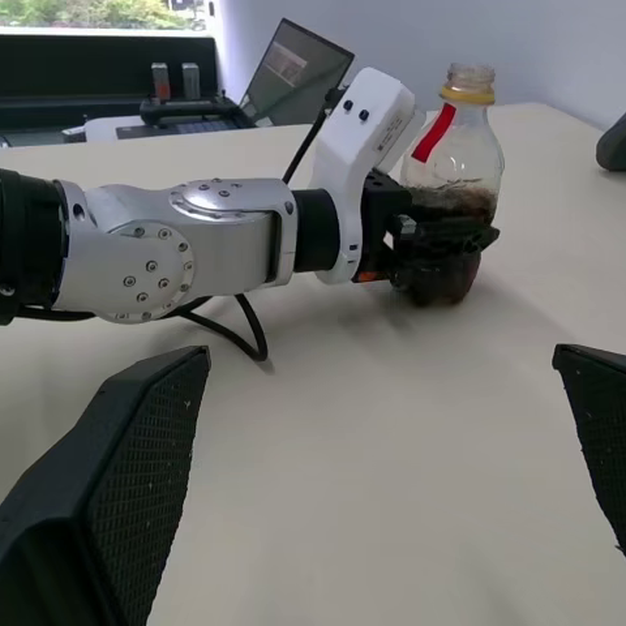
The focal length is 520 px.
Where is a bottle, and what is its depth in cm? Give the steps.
Location: (451, 166)
Endpoints: (445, 208), (472, 65)
Apparent span = √((472 - 445)² + (208 - 65)²) = 146 px
Actual span ≈ 8.6 cm
Distance from the camera = focal length · actual span / apparent span = 520 · 8.6 / 146 = 30.6 cm
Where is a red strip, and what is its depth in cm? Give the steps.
Location: (437, 131)
Endpoints: (417, 159), (453, 106)
Apparent span = √((453 - 417)² + (159 - 106)²) = 64 px
Actual span ≈ 3.8 cm
Distance from the camera = focal length · actual span / apparent span = 520 · 3.8 / 64 = 30.9 cm
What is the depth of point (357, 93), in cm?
28.3
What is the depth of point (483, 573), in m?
0.222
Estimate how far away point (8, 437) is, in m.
0.259
